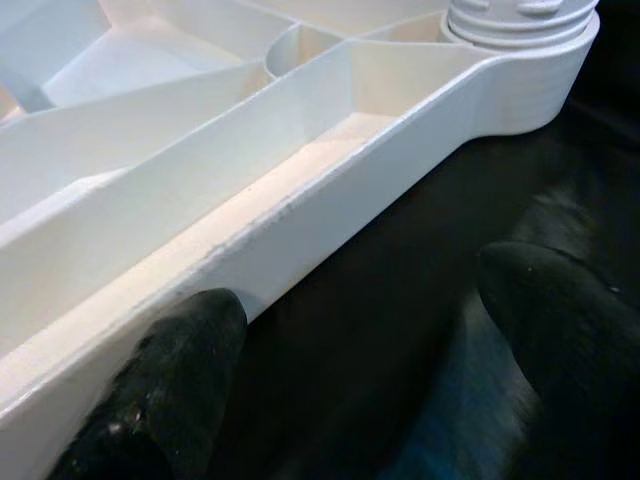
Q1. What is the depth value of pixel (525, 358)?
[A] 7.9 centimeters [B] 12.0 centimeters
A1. [A] 7.9 centimeters

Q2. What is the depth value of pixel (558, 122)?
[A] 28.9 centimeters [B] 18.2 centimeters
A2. [B] 18.2 centimeters

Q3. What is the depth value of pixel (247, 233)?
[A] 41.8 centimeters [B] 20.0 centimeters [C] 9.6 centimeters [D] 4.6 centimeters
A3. [C] 9.6 centimeters

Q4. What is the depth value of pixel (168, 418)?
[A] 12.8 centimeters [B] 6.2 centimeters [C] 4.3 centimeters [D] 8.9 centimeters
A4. [B] 6.2 centimeters

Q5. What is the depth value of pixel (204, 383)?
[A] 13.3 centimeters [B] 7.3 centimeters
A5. [B] 7.3 centimeters

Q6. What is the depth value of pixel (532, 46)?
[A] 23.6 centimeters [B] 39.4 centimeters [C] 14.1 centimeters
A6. [C] 14.1 centimeters

